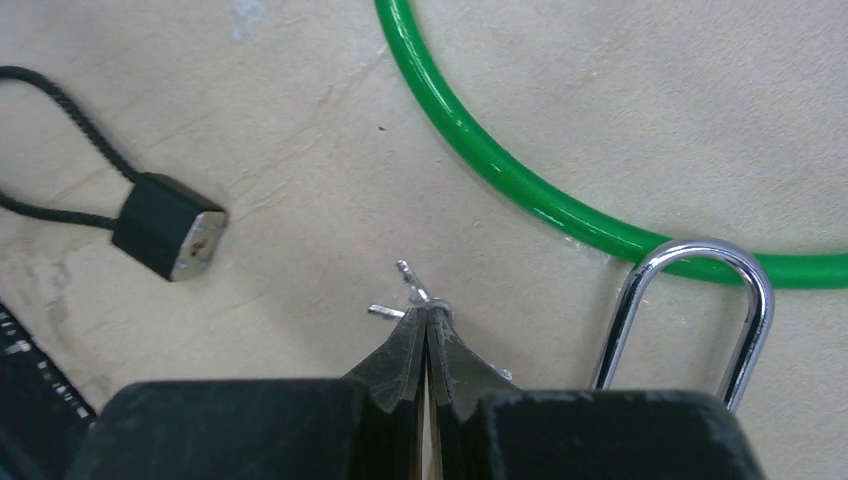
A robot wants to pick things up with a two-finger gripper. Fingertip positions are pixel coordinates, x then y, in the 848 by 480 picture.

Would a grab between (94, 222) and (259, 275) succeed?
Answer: Yes

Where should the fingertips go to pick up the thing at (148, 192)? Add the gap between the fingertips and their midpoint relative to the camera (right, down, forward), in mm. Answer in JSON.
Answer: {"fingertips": [[113, 197], [248, 260]], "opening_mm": 67, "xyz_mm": [-105, -7, 178]}

